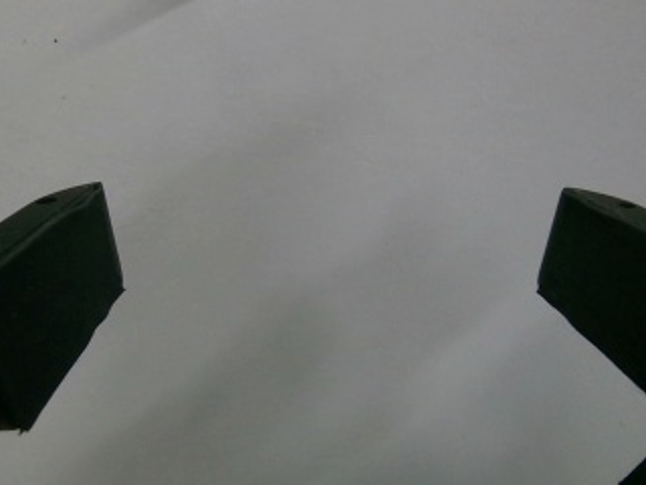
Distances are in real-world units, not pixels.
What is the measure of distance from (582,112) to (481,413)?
0.134 meters

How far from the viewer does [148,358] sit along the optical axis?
0.148 metres

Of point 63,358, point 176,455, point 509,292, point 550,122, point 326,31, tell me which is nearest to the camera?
point 63,358

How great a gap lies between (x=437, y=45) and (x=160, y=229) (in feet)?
0.488

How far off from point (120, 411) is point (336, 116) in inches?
5.49

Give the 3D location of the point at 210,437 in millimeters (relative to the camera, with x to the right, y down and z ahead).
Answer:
(-36, 63, 139)

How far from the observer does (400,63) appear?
20.0 centimetres

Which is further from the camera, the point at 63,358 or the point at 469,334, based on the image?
the point at 469,334

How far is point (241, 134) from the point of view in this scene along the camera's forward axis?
18.4cm

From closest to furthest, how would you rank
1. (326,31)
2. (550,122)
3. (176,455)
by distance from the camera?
1. (176,455)
2. (550,122)
3. (326,31)

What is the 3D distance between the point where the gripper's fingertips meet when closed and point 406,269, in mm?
63

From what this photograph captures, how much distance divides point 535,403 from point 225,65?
18.3 cm

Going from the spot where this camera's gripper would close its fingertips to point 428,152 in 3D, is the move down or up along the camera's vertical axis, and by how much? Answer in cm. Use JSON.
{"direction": "up", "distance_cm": 3.2}

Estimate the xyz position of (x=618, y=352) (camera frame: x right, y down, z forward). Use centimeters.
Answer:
(5.0, 1.9, 7.6)

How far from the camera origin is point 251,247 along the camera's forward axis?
0.164 m

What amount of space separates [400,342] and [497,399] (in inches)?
1.39

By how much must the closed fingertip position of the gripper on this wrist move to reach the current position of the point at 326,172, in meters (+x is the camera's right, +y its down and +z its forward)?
(0.001, -0.023, 0.069)

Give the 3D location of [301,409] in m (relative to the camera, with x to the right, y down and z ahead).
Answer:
(-0.007, 0.054, 0.143)

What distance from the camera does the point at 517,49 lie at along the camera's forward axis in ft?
0.668

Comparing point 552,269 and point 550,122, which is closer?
point 552,269

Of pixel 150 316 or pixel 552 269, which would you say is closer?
pixel 552 269

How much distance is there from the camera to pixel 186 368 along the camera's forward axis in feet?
0.481

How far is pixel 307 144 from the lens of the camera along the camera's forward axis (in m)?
0.182

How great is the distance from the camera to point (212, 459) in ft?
0.447

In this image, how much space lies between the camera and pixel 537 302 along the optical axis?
6.20 inches

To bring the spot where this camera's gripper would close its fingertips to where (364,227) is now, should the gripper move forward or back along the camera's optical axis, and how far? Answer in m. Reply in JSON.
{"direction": "forward", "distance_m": 0.060}
